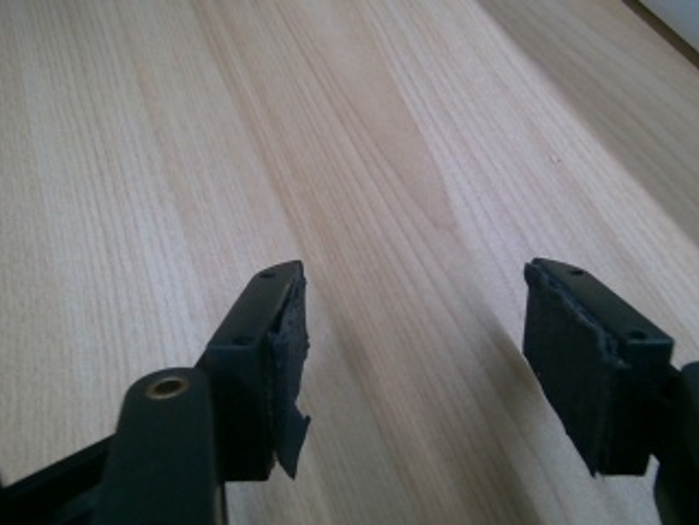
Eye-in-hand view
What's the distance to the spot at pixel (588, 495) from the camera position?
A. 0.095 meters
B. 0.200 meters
A

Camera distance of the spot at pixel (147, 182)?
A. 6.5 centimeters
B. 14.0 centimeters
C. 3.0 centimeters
B

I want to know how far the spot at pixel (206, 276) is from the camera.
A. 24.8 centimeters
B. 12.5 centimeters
B

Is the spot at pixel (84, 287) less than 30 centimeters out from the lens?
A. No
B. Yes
B

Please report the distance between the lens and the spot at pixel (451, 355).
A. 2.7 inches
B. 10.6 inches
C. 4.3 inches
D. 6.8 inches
C

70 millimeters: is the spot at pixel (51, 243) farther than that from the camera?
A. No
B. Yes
B

